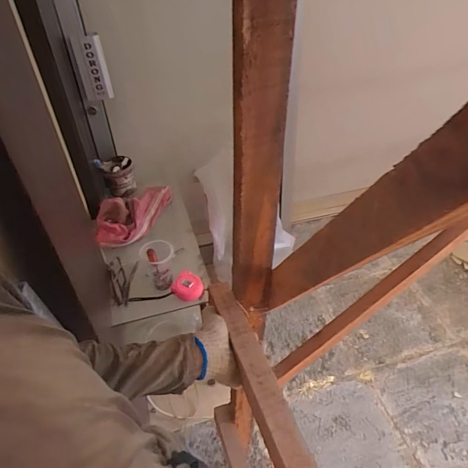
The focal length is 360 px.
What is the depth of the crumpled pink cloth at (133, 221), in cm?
132.1
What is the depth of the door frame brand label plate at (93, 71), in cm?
128.4
